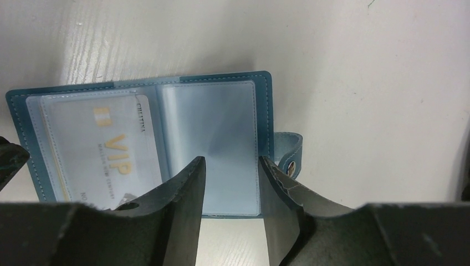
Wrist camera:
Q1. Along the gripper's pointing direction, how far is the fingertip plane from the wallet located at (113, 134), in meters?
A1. 0.010m

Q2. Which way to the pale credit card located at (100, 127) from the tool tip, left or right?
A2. Left

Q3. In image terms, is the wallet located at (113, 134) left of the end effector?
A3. Yes

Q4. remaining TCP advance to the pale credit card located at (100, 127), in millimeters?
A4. 12mm

